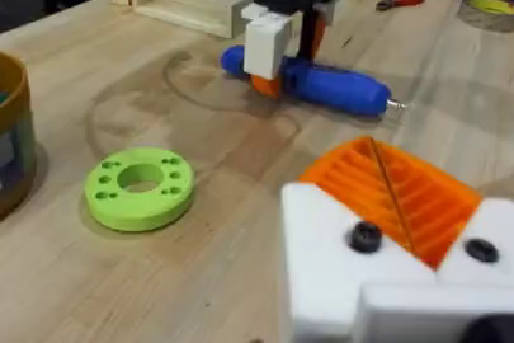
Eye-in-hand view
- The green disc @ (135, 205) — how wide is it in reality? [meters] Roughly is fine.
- 0.08 meters.
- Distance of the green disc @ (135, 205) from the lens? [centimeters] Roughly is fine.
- 36 centimeters.
